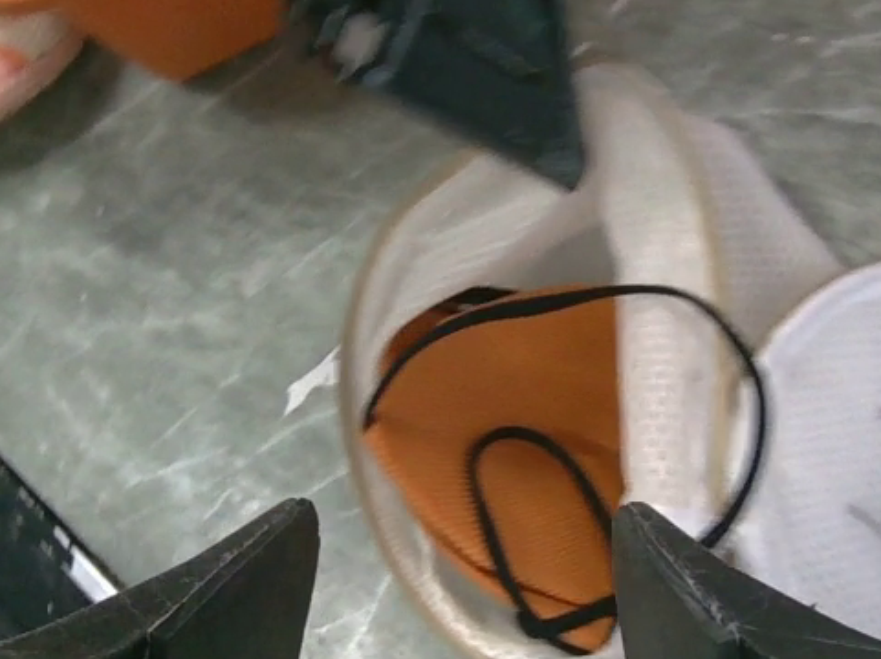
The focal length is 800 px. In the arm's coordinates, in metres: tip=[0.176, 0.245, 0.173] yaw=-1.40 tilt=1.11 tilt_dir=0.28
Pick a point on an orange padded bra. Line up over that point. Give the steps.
Orange padded bra: pixel (511, 412)
Where the gripper would land: (549, 551)
Gap right in the picture ≈ -0.013 m
Gap up in the picture ≈ 0.045 m
Picture right, in the arm's axes = (cos(yaw), sin(yaw)) = (cos(-1.40), sin(-1.40)) = (0.170, -0.985)
Picture up, in the arm's axes = (-sin(yaw), cos(yaw)) = (0.985, 0.170)
Move = gap right × picture right + gap up × picture up = -0.013 × (0.170, -0.985) + 0.045 × (0.985, 0.170) = (0.042, 0.020) m
New position = tip + move = (0.176, 0.245) + (0.042, 0.020) = (0.218, 0.265) m
Length of the move = √(0.042² + 0.020²) = 0.047 m
Already lined up (within 0.02 m)? 0.047 ≥ 0.02, so no
